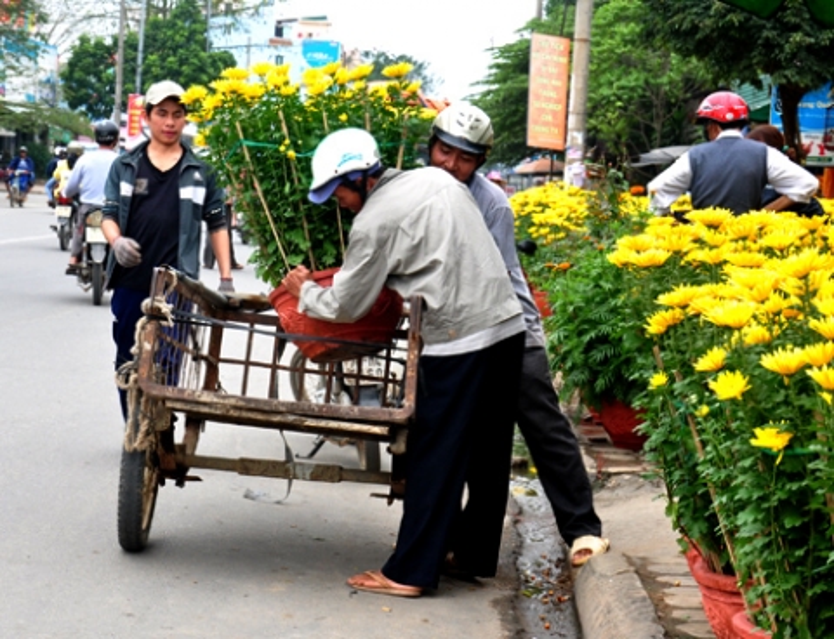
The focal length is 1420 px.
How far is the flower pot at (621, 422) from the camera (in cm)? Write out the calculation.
Opposite edges: (621, 401), (621, 448)
Physical span ≈ 26.9 cm
Span in pixels = 448 - 401 = 47 px
Depth = focal length · physical span / span in pixels = 1420 · 26.9 / 47 = 812.7 cm
